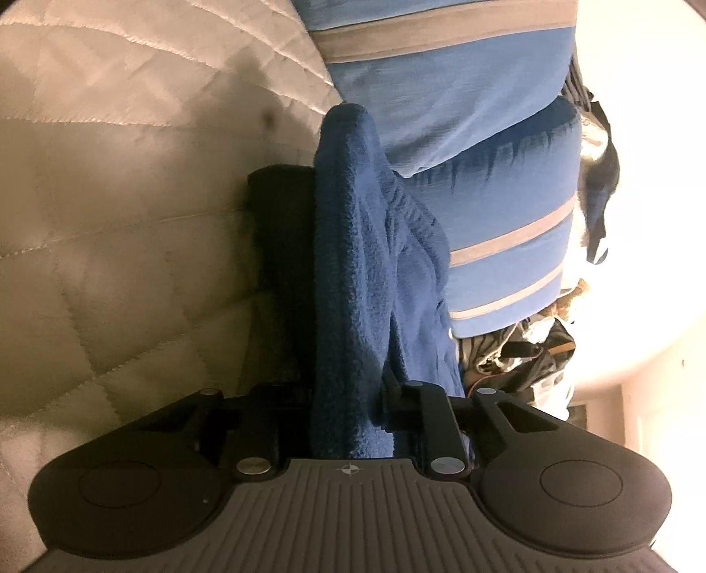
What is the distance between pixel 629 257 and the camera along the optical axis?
101.2 cm

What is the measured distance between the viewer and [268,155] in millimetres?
183

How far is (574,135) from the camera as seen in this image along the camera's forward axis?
379 mm

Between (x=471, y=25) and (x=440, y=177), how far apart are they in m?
0.23

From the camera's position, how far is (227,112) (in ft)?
0.49

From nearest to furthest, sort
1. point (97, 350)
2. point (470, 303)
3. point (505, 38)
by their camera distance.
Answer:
point (97, 350) → point (505, 38) → point (470, 303)

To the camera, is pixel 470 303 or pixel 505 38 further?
pixel 470 303

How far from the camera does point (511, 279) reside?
623 mm

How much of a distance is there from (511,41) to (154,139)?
34.2cm

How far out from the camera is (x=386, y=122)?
0.32 m

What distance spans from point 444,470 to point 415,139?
0.35 metres

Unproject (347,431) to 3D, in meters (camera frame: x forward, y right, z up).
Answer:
(0.098, -0.001, -0.045)

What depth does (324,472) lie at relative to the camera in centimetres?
6.1

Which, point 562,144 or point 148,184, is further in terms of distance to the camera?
point 562,144

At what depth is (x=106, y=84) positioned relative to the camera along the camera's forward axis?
0.08 meters

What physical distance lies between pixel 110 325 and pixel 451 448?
0.11 metres

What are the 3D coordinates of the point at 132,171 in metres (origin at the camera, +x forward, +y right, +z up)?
(0.097, -0.082, 0.045)

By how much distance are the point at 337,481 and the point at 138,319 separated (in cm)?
8.8

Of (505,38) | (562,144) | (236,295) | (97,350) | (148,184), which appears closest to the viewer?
(97,350)

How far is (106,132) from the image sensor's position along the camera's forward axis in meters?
0.08

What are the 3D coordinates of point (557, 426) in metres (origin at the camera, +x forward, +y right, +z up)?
(0.069, 0.056, -0.037)

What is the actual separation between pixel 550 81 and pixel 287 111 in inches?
14.17

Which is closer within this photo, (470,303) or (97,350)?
(97,350)
